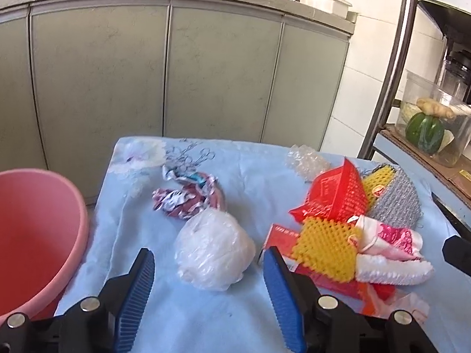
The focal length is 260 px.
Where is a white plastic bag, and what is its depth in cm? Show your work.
Pixel: (213, 249)
Endpoints: (192, 284), (233, 217)
Apparent span = √((233 − 192)² + (284 − 217)²) = 79 px
Physical span ≈ 5.9 cm
Depth = focal length × physical span / apparent span = 260 × 5.9 / 79 = 19.4 cm
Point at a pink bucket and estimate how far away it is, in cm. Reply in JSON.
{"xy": [4, 247], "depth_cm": 29.3}
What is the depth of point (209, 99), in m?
0.834
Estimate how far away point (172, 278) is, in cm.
21.0
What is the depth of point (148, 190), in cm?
29.2
